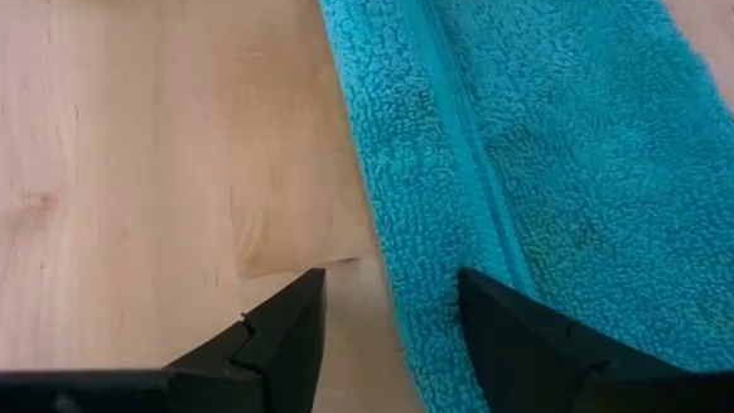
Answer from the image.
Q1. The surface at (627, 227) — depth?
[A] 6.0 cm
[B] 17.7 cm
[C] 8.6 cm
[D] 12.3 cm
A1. [D]

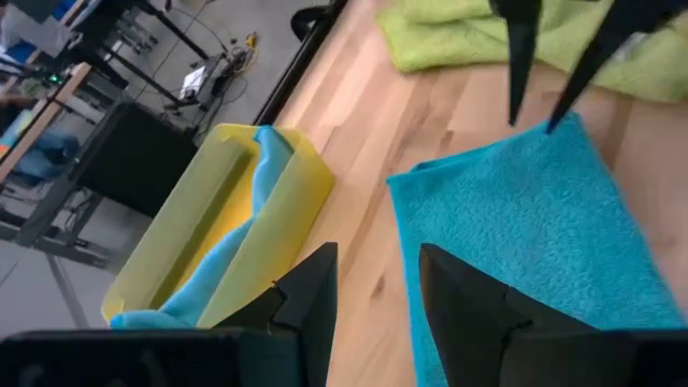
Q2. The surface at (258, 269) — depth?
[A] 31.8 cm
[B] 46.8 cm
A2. [A]

